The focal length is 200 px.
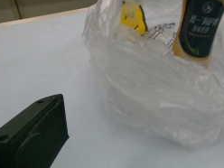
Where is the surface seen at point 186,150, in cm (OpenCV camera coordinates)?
(7.3, 6.5, 18.2)

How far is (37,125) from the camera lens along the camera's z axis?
0.071 metres

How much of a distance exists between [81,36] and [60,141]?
12.25 inches

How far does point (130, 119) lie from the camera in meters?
0.214

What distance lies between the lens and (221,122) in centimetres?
20.4

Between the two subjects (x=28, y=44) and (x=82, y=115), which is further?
(x=28, y=44)

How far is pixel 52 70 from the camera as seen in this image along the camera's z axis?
0.296m

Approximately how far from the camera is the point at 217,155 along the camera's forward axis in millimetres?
175

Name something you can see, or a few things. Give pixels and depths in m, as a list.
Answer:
- bottle (203, 18): 0.228 m

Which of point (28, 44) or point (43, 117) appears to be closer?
point (43, 117)

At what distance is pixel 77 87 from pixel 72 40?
129mm

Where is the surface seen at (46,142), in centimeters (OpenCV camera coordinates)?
(-2.4, 2.2, 7.6)

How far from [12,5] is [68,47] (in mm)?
1272

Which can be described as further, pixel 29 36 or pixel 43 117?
pixel 29 36

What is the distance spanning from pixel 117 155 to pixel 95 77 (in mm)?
126

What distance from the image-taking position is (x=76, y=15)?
17.74 inches

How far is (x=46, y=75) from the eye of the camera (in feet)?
0.951

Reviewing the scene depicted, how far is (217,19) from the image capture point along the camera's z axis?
0.743 feet
